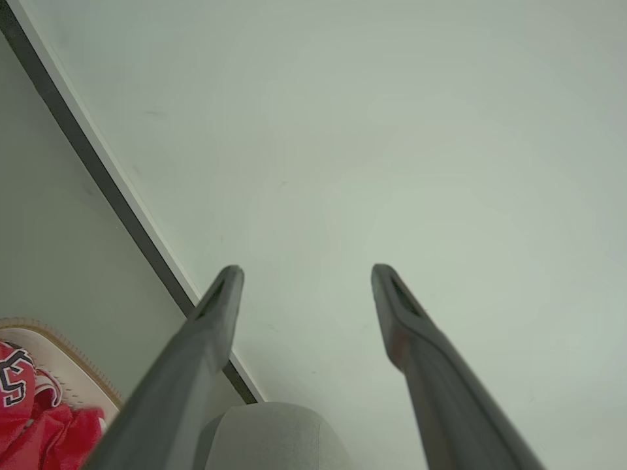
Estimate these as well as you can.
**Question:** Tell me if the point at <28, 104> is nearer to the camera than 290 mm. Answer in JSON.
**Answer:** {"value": false}

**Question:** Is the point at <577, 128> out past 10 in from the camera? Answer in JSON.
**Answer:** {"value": true}

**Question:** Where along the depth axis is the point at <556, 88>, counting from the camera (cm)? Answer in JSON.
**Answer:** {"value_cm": 55.5}

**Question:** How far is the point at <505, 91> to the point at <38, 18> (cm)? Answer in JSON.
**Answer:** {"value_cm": 82.2}

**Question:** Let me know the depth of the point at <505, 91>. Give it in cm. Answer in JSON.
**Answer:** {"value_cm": 56.3}

